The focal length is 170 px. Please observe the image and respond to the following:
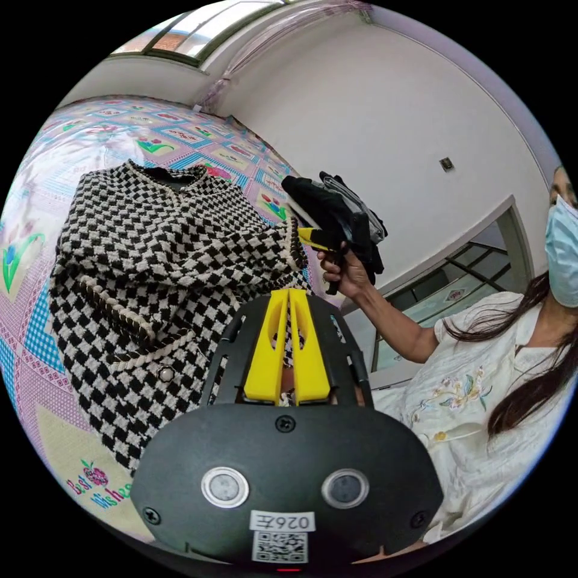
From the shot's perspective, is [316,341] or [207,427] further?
[316,341]

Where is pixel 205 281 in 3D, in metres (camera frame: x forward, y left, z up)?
(0.212, 0.119, 0.019)

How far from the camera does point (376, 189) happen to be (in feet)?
2.943

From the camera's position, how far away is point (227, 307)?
0.790 feet

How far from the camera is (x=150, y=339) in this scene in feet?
0.492

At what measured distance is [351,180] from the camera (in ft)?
3.132

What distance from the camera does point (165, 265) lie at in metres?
0.178

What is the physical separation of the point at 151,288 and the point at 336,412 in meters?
0.233

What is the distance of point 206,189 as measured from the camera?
0.347m

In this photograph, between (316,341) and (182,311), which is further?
(182,311)

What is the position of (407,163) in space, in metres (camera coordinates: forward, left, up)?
(0.720, -0.723, 0.834)

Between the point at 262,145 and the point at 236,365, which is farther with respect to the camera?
the point at 262,145

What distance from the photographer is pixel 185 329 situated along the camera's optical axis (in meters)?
0.192

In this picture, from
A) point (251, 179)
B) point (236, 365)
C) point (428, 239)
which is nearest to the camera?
point (236, 365)

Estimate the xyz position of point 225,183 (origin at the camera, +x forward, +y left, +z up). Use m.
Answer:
(0.392, 0.189, 0.315)

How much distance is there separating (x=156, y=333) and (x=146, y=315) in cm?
2.5

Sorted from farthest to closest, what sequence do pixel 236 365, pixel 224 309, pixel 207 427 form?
pixel 224 309
pixel 236 365
pixel 207 427

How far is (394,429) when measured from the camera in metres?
0.041

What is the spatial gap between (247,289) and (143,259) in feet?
0.532

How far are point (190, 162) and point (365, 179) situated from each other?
1.021 m

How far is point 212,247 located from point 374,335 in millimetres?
2251

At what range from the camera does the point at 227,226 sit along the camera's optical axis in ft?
1.062

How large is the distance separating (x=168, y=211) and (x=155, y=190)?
10.5 centimetres
